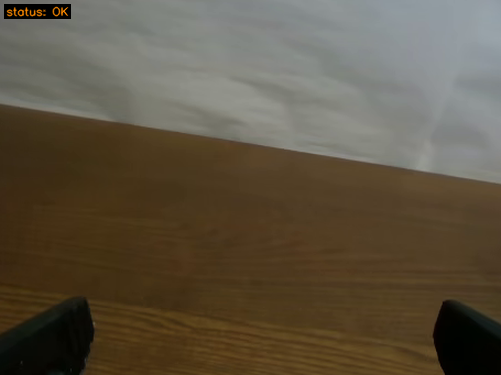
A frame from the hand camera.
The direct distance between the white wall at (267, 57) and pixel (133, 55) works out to 9 inches.
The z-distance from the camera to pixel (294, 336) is 12 inches.
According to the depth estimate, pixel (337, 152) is 25 inches from the camera.
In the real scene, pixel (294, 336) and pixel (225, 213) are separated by 7 inches, point to point.
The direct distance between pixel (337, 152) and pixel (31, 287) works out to 20 inches.
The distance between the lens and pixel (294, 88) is 23 inches.
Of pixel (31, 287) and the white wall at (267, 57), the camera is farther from the white wall at (267, 57).
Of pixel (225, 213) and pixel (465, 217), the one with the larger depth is pixel (465, 217).
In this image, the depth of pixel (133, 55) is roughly 23 inches.
